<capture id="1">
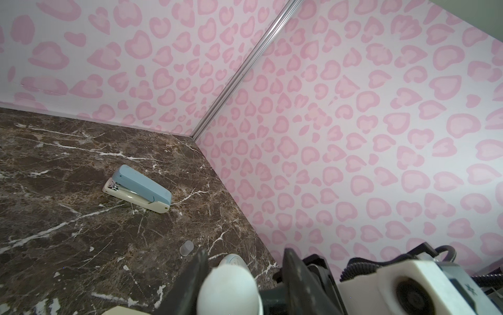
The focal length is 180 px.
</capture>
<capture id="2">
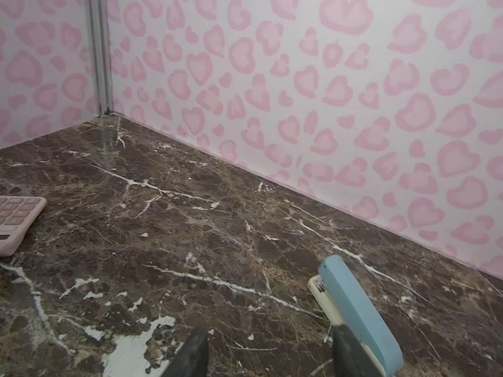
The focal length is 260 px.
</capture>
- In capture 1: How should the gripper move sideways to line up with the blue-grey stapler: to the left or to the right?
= left
